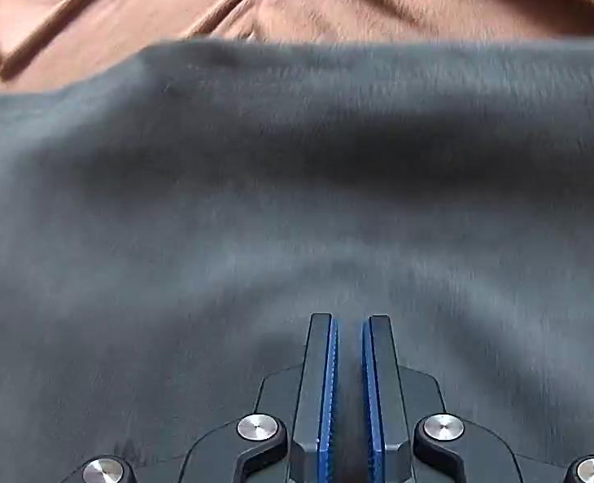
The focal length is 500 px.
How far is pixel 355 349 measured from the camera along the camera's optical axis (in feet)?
0.390

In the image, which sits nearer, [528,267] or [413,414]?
[413,414]

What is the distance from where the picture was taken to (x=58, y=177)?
0.169 meters

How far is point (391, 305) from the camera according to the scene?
4.76 inches

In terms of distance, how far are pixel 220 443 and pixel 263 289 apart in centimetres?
6.4

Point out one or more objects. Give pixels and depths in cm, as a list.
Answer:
- grey garment [436, 224]: 12.6 cm

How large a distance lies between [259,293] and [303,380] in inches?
1.82

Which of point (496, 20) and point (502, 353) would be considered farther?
point (496, 20)

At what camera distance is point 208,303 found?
14.0cm

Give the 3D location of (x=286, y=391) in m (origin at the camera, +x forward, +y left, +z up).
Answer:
(0.090, 0.002, -0.027)

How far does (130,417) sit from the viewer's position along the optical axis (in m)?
0.138

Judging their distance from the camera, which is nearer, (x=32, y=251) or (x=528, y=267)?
(x=528, y=267)

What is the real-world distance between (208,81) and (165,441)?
10.3 cm

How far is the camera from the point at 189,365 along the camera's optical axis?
0.135 m

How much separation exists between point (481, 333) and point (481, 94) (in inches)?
2.29

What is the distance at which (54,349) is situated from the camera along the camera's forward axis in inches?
6.01

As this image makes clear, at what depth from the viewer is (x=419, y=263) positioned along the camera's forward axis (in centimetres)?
12.3

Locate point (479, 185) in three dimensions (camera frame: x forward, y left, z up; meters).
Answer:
(0.123, -0.045, 0.014)
